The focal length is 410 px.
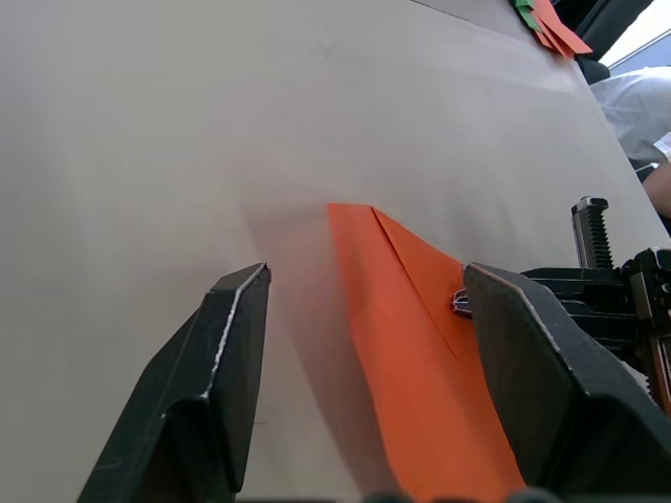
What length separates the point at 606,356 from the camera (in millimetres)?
63

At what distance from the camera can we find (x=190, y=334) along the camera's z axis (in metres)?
0.067

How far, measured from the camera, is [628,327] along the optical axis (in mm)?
176

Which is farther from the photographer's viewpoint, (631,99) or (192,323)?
(631,99)

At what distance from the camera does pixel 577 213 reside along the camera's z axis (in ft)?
0.758

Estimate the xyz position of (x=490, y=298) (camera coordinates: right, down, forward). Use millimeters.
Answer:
(32, 10, 86)

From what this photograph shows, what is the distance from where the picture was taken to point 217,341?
6.6 cm

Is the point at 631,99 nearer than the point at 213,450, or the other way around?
the point at 213,450

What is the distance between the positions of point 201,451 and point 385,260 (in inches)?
5.18

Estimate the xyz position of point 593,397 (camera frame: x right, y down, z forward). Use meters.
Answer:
(0.036, 0.020, 0.056)

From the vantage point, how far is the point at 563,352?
0.062m

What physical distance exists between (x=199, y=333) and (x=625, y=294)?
191 mm

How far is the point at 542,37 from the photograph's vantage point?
0.567 metres

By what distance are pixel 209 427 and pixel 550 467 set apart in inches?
2.09

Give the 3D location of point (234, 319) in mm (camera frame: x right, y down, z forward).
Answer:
(-17, 12, 71)

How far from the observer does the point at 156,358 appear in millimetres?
65

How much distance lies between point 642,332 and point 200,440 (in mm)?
188

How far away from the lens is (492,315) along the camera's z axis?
0.085 m

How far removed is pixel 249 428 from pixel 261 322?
0.074 ft

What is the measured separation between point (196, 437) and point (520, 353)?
55 millimetres
